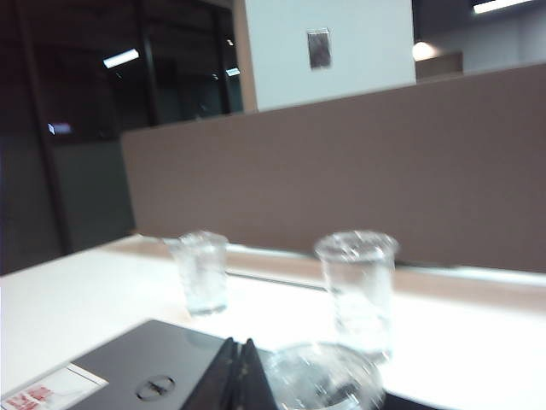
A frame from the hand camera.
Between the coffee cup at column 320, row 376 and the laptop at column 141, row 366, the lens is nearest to the coffee cup.
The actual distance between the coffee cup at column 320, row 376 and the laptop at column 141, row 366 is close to 12 inches.
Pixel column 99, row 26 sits 129 inches from the camera.
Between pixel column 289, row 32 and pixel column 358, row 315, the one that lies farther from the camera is pixel column 289, row 32.
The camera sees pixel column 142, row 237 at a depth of 51 inches.
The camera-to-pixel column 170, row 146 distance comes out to 40 inches.
